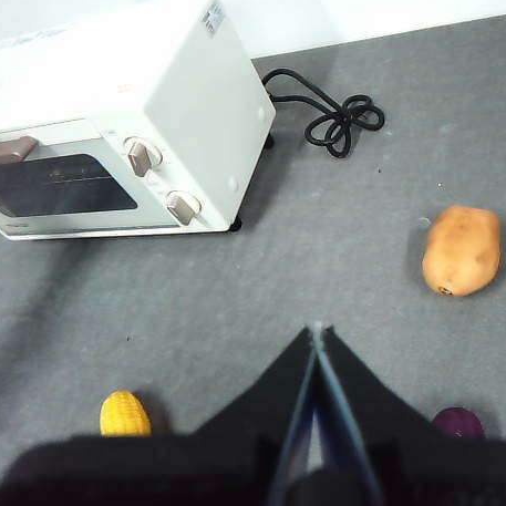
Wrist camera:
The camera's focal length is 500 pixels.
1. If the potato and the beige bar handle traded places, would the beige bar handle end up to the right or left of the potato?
Right
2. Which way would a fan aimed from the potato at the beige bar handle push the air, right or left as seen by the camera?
Left
